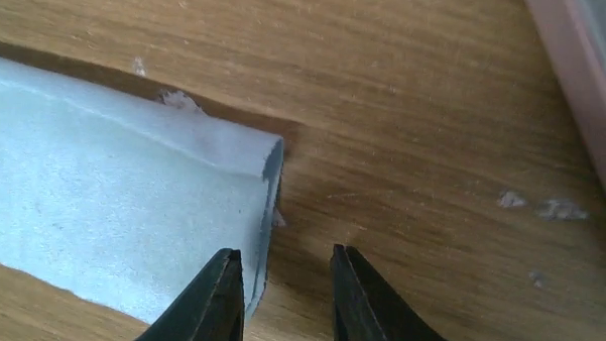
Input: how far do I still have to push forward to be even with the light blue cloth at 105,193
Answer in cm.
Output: I'd say 2.1 cm.
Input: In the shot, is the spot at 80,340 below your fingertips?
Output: Yes.
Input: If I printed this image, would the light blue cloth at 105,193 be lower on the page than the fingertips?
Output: No.
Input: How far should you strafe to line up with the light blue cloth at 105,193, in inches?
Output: About 2.0 in left, I think.
